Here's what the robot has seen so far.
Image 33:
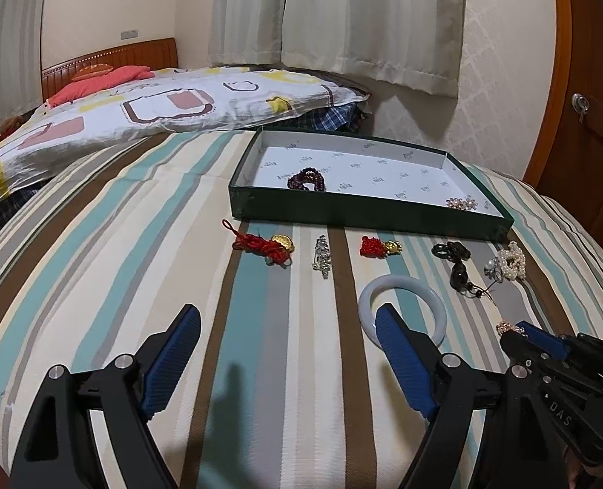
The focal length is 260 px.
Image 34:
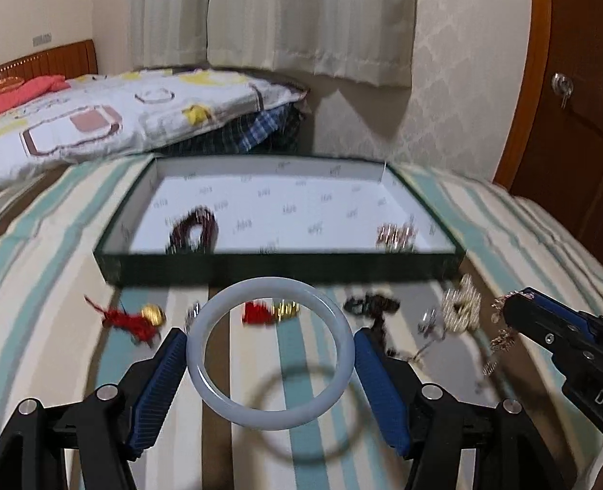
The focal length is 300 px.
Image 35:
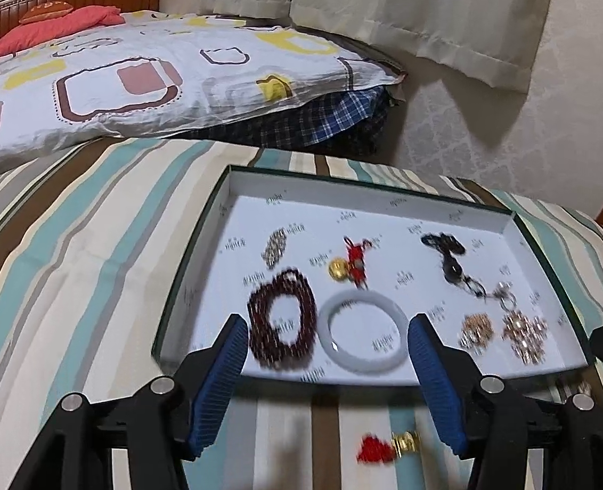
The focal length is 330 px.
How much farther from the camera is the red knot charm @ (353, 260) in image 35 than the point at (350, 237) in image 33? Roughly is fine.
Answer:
4 cm
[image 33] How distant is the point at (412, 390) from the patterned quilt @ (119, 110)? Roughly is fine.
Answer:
~80 cm
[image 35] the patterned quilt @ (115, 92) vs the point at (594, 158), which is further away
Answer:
the point at (594, 158)
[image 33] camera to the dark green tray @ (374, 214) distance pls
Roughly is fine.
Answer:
~24 cm
